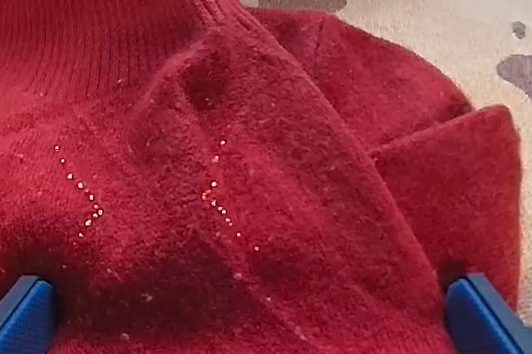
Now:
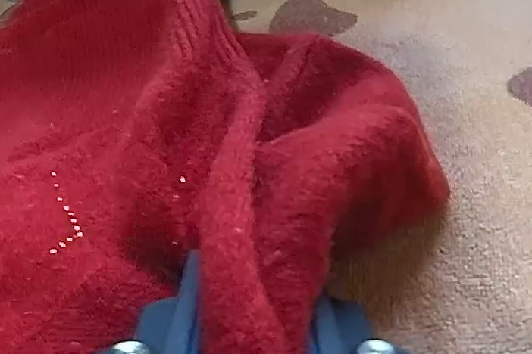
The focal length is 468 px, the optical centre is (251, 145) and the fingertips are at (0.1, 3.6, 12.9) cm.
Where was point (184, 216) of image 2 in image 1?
[229, 178]
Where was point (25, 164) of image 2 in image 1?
[21, 138]
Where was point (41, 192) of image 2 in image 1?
[48, 168]
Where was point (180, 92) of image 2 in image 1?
[209, 55]
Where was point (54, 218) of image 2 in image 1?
[69, 195]
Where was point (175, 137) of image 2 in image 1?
[208, 102]
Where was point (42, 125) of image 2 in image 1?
[30, 94]
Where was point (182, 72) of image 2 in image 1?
[208, 34]
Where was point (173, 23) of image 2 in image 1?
out of view
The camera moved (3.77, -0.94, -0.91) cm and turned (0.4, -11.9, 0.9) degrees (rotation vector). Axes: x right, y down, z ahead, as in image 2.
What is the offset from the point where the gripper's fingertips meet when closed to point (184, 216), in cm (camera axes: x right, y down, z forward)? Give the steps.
Match in image 1: (229, 178)
Lens distortion: small
Corrected for the turn = (229, 178) rotated by (-0.4, 11.9, -0.9) degrees = (327, 181)
Disparity in x = 327 - 184 = 143 px
Pixels from centre = 327 - 251 = 76 px
Depth = (focal length * move right - pixels from centre * move ahead) / disparity = (468 * 3.77 - 76 * (-0.91)) / 143 = (1764.36 - (-69.16)) / 143 = 1833.52 / 143 = 12.8 cm
Right of the camera = (x - centre x) * depth / focal length = (184 - 251) * 12.8 / 468 = -1.8 cm
Down from the camera = (y - centre y) * depth / focal length = (216 - 145) * 12.8 / 468 = 1.9 cm
From the fingertips = (right, down, depth) - fingertips = (-1.8, 1.9, 12.8) - (0.1, 3.6, 12.9) = (-1.9, -1.7, -0.1) cm
Between the fingers? maybe
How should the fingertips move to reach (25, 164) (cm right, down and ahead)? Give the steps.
Match in image 1: (21, 138)
Lens distortion: large, but it has little effect on this depth
Corrected for the turn = (21, 138) rotated by (-0.4, 11.9, -0.9) degrees = (132, 144)
Disparity in x = 132 - 25 = 107 px
Pixels from centre = 132 - 251 = -119 px
Depth = (focal length * move right - pixels from centre * move ahead) / disparity = (468 * 3.77 - (-119) * (-0.91)) / 107 = (1764.36 - 108.29) / 107 = 1656.07 / 107 = 15.5 cm
Right of the camera ≈ -8.2 cm
Down from the camera ≈ 0.7 cm
From the fingertips = (right, down, depth) - fingertips = (-8.2, 0.7, 15.5) - (0.1, 3.6, 12.9) = (-8.3, -2.9, 2.6) cm
Between the fingers? no
